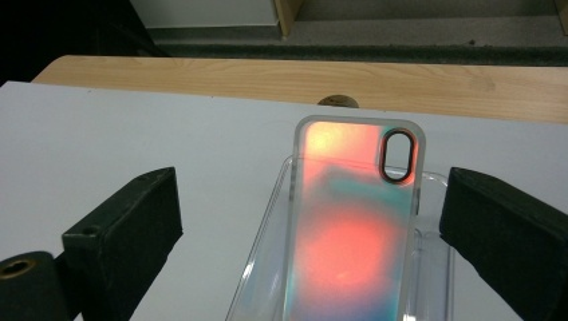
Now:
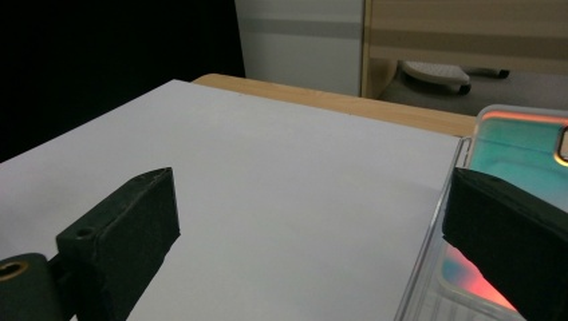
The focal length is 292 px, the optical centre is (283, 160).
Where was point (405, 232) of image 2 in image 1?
[260, 262]
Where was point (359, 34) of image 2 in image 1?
out of view
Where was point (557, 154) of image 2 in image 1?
[383, 165]
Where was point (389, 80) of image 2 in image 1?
out of view
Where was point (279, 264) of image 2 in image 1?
out of view
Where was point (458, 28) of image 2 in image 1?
out of view
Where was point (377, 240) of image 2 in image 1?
[230, 281]
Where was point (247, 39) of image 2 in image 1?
out of view
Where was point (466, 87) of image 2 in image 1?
out of view
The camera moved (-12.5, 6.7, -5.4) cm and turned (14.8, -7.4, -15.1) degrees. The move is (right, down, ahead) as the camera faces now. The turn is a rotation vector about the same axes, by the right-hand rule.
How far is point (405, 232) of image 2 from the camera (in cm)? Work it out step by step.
Match in image 1: (260, 262)
Lens distortion: small
With the camera's turn undone = (260, 262) rotated by (-14.8, 7.4, 15.1) degrees = (257, 349)
Parallax in x = 257 - 405 = -148 px
Pixels from centre = 257 - 283 = -26 px
Depth = (focal length * move right - pixels from centre * move ahead) / parallax = (292 * (-12.5) - (-26) * (-5.4)) / (-148) = (-3650 - 140.4) / (-148) = -3790.4 / (-148) = 25.6 cm
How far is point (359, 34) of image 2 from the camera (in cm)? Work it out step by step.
Match in image 1: out of view, so can't triangulate
Depth by eye: about 133.6 cm
